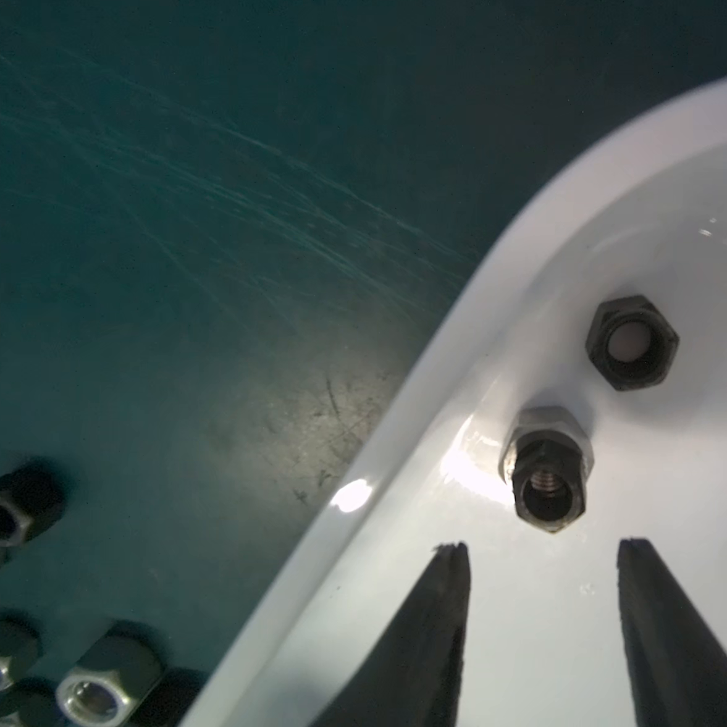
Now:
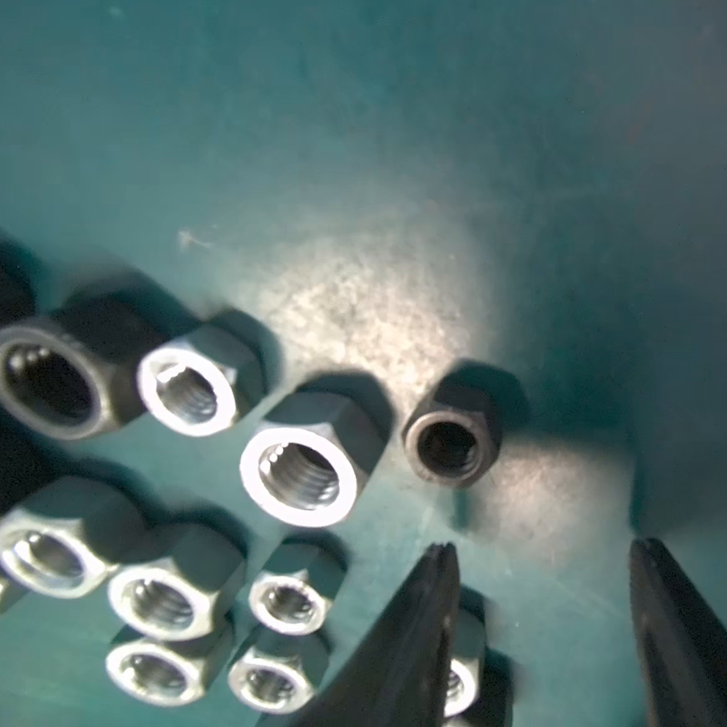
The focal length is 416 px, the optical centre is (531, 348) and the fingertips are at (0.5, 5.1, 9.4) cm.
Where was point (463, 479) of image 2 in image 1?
[15, 541]
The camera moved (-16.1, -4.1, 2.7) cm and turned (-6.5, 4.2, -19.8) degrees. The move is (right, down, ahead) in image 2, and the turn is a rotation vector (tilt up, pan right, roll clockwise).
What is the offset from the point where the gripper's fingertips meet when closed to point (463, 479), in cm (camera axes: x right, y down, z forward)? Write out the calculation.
In image 1: (15, 541)
Lens distortion: small
Corrected for the turn = (15, 541) rotated by (6.5, -4.2, 19.8) degrees = (-88, 301)
Shift in x = -88 - 463 = -551 px
Pixels from centre = -88 - 531 = -619 px
Depth = (focal length * move right - pixels from centre * move ahead) / shift = (416 * (-16.1) - (-619) * 2.7) / (-551) = (-6697.6 - (-1671.3)) / (-551) = -5026.3 / (-551) = 9.1 cm
Right of the camera ~ -1.5 cm
Down from the camera ~ 2.7 cm
From the fingertips = (right, down, depth) - fingertips = (-1.5, 2.7, 9.1) - (0.5, 5.1, 9.4) = (-2.0, -2.4, -0.3) cm
Would the fingertips close on that exact spot? no
